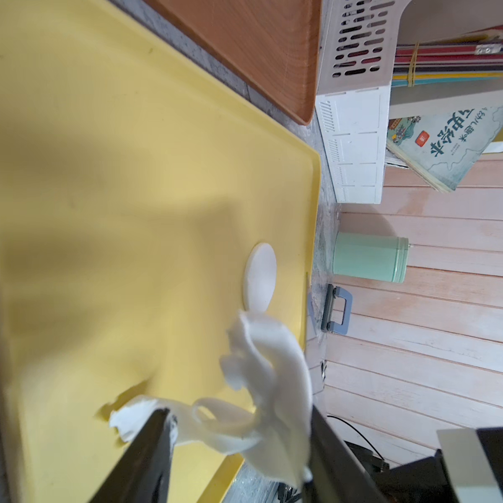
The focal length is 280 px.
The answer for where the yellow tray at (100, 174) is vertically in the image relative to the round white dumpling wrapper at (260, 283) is up.
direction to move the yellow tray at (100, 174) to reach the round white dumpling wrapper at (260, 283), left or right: right
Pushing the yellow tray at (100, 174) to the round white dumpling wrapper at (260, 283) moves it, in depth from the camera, farther
